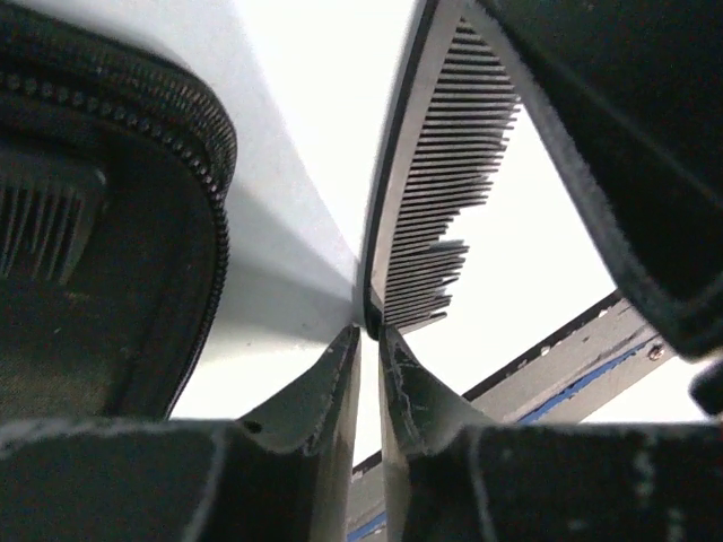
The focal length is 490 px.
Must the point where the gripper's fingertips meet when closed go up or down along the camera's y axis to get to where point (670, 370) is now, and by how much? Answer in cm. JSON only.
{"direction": "down", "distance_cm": 4.9}

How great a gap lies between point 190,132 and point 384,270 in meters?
0.069

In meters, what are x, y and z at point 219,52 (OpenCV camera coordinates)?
(-0.024, -0.037, 0.083)

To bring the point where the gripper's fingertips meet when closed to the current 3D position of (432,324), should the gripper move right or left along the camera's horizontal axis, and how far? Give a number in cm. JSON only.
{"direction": "right", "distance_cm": 2.4}

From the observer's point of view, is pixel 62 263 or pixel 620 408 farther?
pixel 620 408

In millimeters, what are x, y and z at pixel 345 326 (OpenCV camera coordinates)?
(-5, 17, 147)

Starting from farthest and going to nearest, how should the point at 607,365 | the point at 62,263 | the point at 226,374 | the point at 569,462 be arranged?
the point at 607,365, the point at 226,374, the point at 62,263, the point at 569,462

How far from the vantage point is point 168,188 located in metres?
0.082

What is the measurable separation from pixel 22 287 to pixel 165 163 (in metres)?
0.037

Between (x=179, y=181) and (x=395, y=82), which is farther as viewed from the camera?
(x=395, y=82)

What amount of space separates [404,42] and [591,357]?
0.694 ft

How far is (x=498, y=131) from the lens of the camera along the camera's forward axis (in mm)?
123

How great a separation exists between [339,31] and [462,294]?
9.7 centimetres

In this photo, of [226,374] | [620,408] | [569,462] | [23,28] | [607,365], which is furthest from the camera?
[620,408]

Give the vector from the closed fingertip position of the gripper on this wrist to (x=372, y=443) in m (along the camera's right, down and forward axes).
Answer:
(0.004, 0.054, 0.056)

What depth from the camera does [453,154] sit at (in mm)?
120

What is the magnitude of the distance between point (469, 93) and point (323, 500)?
9.0 centimetres

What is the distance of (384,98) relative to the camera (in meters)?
0.103

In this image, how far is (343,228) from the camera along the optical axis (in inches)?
4.77

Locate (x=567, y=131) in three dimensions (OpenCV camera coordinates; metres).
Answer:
(0.024, -0.016, 0.057)

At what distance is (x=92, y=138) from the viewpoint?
0.072 m

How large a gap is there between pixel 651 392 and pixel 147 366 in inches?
13.85

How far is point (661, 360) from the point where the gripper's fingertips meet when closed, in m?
0.243

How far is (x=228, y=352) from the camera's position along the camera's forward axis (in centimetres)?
13.1

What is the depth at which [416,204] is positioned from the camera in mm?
125

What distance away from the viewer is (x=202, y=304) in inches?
3.66

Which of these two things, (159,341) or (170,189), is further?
(159,341)
